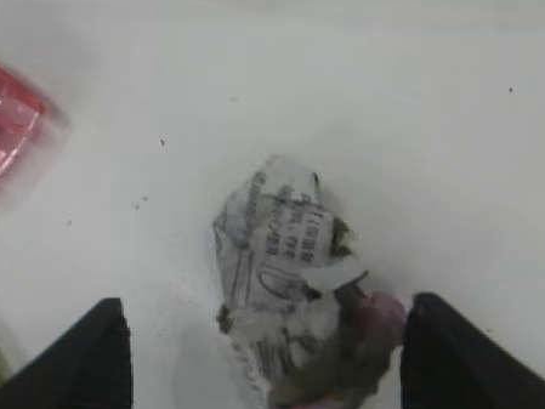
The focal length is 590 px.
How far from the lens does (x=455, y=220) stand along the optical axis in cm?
14.6

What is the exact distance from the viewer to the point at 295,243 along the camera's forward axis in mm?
138

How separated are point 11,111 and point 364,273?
0.305ft

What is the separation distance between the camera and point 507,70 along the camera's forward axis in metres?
0.151

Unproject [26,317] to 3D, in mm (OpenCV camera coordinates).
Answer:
(-61, 28, 149)

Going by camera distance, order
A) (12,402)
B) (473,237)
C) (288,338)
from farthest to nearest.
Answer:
(473,237)
(288,338)
(12,402)

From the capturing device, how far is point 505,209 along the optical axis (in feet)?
0.479

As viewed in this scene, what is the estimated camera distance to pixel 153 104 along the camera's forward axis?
15.5 centimetres

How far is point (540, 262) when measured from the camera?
5.66 inches

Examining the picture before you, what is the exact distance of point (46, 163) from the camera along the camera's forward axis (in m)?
0.154

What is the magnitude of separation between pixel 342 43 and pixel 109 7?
0.208 ft

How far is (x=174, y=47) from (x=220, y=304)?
6.8 centimetres

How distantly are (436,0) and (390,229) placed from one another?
6.1 centimetres

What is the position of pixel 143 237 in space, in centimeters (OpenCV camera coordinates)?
(-3.2, 0.8, 15.0)

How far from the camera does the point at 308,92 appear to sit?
0.153 m

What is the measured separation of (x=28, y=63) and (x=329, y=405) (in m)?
0.116

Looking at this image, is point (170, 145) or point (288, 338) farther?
point (170, 145)

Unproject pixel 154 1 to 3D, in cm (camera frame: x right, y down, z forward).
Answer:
(-3.2, -5.5, 15.9)

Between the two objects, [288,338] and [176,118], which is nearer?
[288,338]

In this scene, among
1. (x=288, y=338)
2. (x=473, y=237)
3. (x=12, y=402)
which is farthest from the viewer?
(x=473, y=237)

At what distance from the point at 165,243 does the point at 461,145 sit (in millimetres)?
78

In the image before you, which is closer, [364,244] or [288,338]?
[288,338]

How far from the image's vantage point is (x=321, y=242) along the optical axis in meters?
0.138
